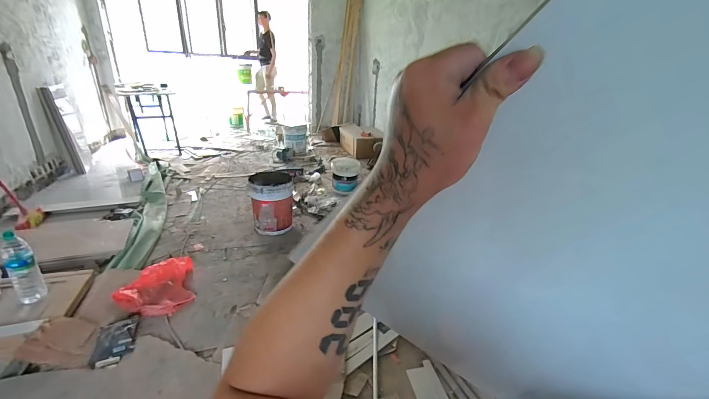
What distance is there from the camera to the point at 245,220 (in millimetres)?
2391

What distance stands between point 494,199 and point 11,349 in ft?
5.798

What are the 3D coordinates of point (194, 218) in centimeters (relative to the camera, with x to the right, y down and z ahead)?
(-114.4, 13.2, 228.1)

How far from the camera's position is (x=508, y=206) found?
55.9 centimetres

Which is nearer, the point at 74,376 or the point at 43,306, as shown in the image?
the point at 74,376

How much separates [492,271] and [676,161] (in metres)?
0.345

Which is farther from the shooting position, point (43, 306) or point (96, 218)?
point (96, 218)

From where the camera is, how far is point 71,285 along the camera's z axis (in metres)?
1.468

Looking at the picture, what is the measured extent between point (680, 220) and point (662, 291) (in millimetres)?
105

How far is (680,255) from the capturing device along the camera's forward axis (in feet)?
1.137

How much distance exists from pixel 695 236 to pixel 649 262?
71mm

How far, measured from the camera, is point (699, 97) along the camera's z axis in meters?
0.266

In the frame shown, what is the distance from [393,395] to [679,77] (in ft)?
3.998

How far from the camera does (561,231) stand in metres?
0.485

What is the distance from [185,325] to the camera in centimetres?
141.7

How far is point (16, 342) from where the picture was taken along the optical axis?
4.060 ft

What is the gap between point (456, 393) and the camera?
115.9cm

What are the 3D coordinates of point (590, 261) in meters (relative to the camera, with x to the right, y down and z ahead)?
(0.337, 0.088, 0.454)

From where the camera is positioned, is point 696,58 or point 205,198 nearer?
point 696,58

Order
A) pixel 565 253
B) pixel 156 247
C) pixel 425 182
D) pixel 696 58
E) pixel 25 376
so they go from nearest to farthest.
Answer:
pixel 425 182, pixel 696 58, pixel 565 253, pixel 25 376, pixel 156 247

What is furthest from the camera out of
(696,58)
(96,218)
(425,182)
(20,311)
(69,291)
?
(96,218)

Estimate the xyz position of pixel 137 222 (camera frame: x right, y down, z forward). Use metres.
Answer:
(-1.411, 0.146, 2.082)

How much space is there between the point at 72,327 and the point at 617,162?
1765mm
